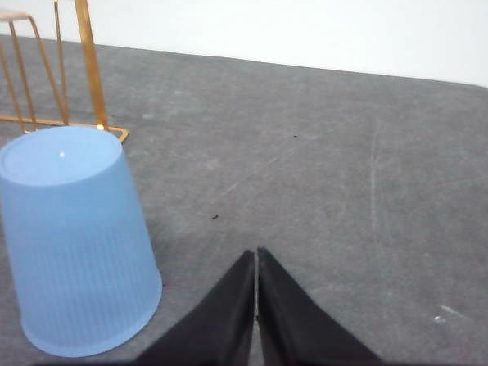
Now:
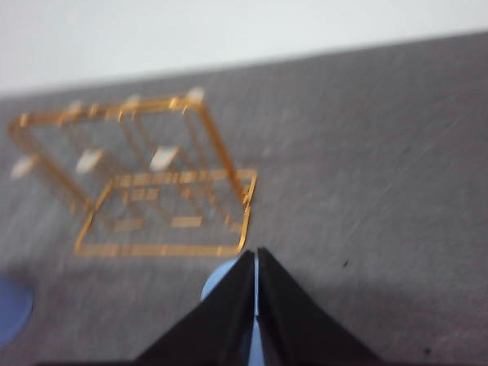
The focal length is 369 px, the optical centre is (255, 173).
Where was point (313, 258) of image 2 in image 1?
[178, 208]
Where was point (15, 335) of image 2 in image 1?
out of view
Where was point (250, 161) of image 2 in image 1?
[124, 121]
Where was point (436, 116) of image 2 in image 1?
[323, 118]
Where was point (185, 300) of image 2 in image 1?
out of view
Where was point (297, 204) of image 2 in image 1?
[171, 161]
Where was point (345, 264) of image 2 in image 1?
[215, 217]
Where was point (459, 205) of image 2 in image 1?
[339, 181]
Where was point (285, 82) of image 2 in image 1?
[183, 71]
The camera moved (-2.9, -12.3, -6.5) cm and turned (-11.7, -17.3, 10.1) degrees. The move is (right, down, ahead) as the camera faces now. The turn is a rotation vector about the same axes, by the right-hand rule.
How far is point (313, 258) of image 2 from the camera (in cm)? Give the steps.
Same point in image 1: (178, 208)
Lens distortion: small
Corrected for the turn = (178, 208) rotated by (11.7, 17.3, -10.1) degrees = (291, 135)
Shift in y = 135 - 258 = -123 px
Pixels from centre = 135 - 173 = -38 px
Depth = (focal length * move down - pixels from centre * move ahead) / shift = (369 * (-12.3) - (-38) * (-6.5)) / (-123) = (-4538.7 - 247) / (-123) = -4785.7 / (-123) = 38.9 cm
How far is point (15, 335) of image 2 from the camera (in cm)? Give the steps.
Same point in image 1: out of view, so can't triangulate
Depth by eye ≈ 41.2 cm
